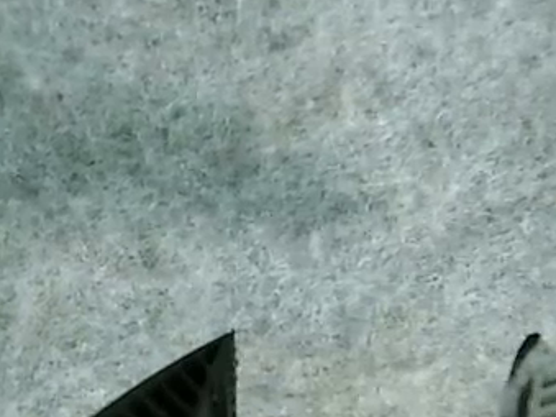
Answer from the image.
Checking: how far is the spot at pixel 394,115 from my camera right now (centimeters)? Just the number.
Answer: 13.8
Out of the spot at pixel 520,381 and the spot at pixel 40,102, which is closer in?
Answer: spot at pixel 520,381
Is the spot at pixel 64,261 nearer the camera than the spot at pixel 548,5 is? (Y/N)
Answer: N
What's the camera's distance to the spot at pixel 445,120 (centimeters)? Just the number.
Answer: 13.8
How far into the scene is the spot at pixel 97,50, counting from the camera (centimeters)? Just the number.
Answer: 13.2
